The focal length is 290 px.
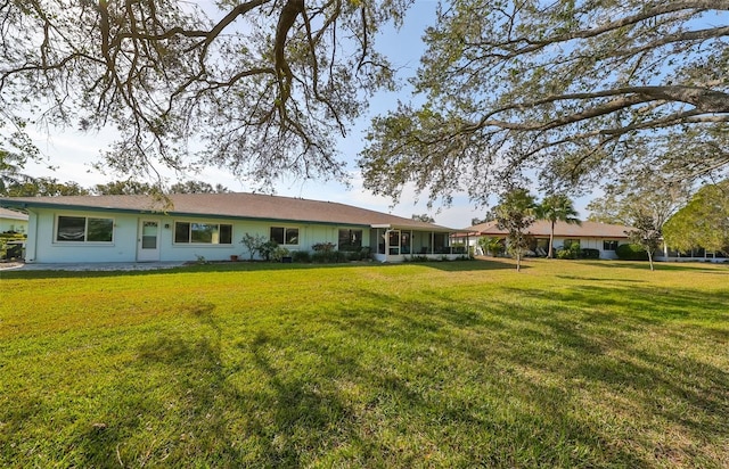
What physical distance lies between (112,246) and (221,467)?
15.3m

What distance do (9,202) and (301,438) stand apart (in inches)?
598

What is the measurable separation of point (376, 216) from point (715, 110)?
20.3 meters

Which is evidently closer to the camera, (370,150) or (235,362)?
(235,362)

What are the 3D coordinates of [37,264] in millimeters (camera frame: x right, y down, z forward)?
(-12788, 1179, 11461)

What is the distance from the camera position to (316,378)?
311 centimetres

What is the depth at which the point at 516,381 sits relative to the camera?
3199 millimetres

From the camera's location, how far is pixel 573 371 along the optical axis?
3.50m

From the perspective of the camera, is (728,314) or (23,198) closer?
(728,314)

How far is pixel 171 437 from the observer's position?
2201 millimetres

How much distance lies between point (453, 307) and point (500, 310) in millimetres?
1006

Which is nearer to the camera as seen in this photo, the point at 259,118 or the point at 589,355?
the point at 589,355

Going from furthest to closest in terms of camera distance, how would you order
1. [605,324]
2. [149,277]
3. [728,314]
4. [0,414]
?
[149,277] → [728,314] → [605,324] → [0,414]

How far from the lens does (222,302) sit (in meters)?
6.24

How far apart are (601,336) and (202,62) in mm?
8877

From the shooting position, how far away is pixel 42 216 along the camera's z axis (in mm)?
11797

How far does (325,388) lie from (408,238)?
65.0ft

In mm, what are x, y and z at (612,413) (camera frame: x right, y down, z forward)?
(2247, 1627, 2662)

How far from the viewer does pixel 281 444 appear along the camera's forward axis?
2.16m

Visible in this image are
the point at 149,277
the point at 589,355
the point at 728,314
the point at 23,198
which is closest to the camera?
the point at 589,355

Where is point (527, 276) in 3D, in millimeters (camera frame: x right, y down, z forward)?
(7271, 1849, 13055)

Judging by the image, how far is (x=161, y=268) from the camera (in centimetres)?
1147

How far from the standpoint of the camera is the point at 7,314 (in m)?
5.00
